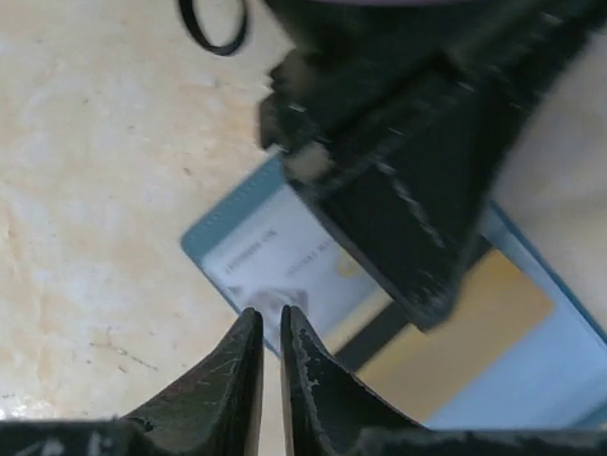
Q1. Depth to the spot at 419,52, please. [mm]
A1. 128

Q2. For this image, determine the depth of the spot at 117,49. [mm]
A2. 218

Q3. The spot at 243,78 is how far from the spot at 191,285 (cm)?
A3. 8.6

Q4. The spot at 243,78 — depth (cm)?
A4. 21.3

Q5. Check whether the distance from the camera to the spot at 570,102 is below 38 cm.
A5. Yes.

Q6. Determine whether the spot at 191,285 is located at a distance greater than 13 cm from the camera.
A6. Yes.

